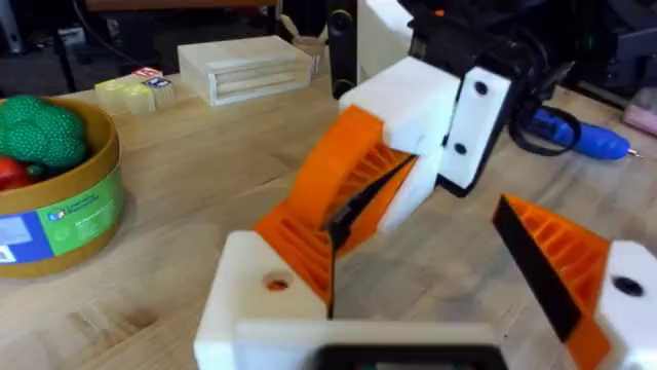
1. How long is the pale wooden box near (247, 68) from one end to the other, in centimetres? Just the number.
21.2
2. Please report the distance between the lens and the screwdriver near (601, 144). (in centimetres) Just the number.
57.5
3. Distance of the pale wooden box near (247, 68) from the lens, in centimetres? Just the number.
59.5
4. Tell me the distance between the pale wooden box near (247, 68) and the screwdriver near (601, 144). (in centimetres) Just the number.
56.1
